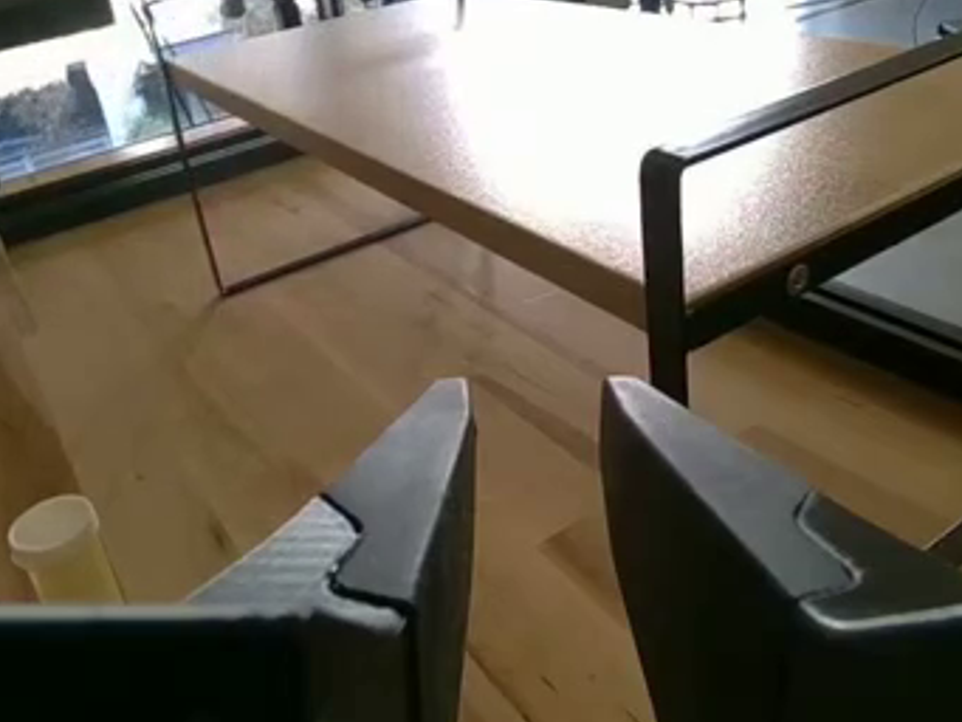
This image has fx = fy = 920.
How far off is the white cap at [55, 528] from the fingertips in each gripper direction?
Options: left by 142 millimeters, down by 126 millimeters and forward by 145 millimeters | right by 142 millimeters, up by 126 millimeters and forward by 145 millimeters | right by 142 millimeters, down by 126 millimeters and forward by 145 millimeters | left by 142 millimeters, up by 126 millimeters and forward by 145 millimeters
Answer:
left by 142 millimeters, down by 126 millimeters and forward by 145 millimeters
